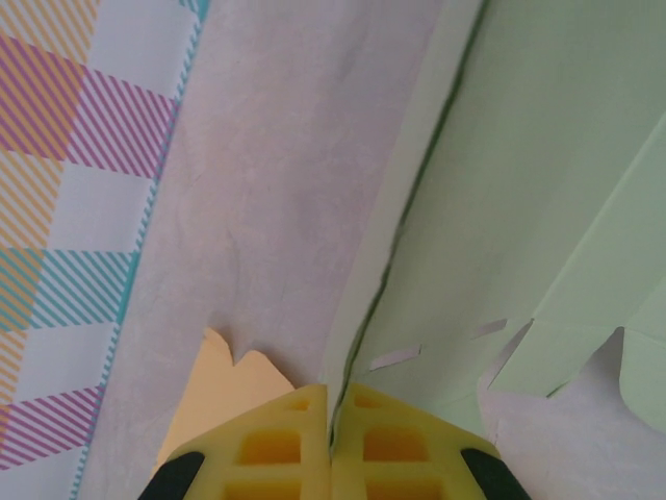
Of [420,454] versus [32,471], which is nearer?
[420,454]

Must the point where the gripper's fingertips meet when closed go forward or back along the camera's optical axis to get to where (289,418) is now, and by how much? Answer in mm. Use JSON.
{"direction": "back", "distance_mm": 20}

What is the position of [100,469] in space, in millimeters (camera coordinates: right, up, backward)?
(-262, -251, -467)

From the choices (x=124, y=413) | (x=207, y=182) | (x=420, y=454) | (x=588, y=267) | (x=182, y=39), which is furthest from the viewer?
(x=124, y=413)

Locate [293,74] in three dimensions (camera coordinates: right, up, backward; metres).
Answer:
(-0.026, 0.139, -0.321)

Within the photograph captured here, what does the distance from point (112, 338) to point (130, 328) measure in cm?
6.1

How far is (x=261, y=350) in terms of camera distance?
1.080ft

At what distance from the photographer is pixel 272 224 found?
12.88 inches

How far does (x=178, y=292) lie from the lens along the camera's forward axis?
0.394 metres

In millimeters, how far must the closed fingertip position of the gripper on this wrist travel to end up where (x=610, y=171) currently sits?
84

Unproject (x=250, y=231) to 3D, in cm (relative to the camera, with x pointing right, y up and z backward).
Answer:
(-6.4, 1.6, -34.1)

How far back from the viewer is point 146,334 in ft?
1.387

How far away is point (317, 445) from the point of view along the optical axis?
0.211 ft

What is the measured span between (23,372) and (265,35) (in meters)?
0.411

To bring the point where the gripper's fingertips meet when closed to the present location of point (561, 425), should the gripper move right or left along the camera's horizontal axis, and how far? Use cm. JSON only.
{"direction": "right", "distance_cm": 11.9}

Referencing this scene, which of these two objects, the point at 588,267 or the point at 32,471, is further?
the point at 32,471

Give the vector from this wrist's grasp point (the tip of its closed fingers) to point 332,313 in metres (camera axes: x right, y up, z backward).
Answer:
(0.003, -0.009, -0.198)

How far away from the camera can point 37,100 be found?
0.341 m

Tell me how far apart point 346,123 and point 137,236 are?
28.9 cm

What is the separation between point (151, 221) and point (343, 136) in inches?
9.53

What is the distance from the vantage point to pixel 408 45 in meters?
0.265

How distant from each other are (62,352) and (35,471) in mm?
159

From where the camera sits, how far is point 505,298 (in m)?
0.108

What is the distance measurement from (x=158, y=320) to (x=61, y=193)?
0.494 feet

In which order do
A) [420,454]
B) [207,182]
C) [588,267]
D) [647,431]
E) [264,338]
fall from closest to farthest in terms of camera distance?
1. [420,454]
2. [588,267]
3. [647,431]
4. [264,338]
5. [207,182]

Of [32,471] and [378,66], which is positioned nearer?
[378,66]

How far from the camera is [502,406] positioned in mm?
224
